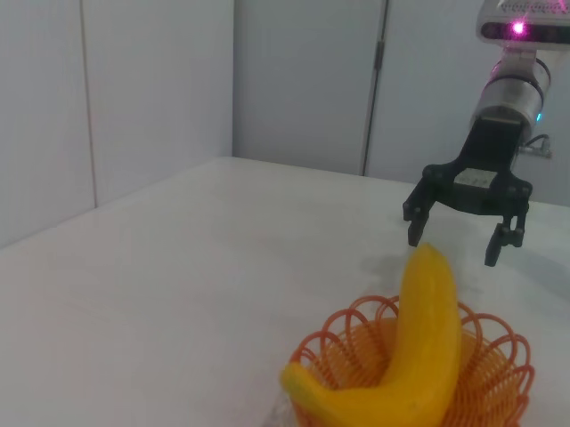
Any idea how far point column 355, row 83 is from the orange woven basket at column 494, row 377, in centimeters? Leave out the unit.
62.6
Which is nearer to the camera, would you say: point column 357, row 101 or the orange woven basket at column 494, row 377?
orange woven basket at column 494, row 377
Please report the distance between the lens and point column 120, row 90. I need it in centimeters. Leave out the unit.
66.0
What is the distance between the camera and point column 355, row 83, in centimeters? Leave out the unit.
87.5
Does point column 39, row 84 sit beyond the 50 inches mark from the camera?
Nope
